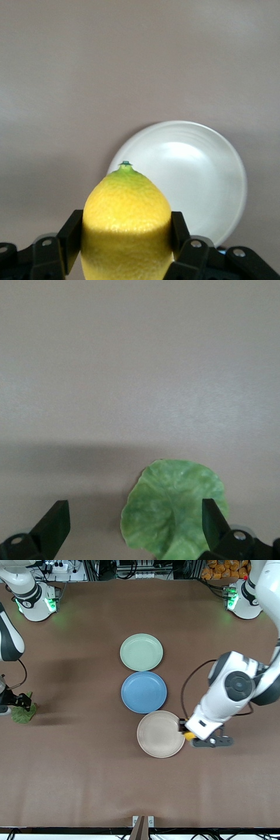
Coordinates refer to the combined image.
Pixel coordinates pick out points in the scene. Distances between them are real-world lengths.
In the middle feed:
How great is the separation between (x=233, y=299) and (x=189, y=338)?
0.220 feet

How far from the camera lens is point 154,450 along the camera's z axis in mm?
244

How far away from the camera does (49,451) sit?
0.251m

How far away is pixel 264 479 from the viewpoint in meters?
0.234

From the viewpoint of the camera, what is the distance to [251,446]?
0.777ft

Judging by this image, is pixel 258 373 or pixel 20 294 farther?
pixel 20 294

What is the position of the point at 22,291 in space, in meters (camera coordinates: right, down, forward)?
(-0.135, -0.147, 0.264)

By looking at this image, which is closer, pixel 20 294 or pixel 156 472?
pixel 156 472

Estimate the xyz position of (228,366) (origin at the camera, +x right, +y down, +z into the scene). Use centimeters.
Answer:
(9.8, -6.0, 24.4)

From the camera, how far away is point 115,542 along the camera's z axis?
241mm

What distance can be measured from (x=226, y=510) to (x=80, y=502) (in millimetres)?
156

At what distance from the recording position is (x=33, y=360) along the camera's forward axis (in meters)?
0.259

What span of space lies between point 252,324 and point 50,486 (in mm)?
286

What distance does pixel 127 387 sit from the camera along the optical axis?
250 millimetres

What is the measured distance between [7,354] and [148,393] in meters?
0.166

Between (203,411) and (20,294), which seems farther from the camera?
(20,294)

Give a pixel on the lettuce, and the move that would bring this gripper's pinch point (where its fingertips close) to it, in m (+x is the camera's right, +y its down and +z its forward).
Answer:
(173,507), offset (0.038, 0.032, 0.071)

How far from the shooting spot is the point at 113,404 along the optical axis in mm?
250
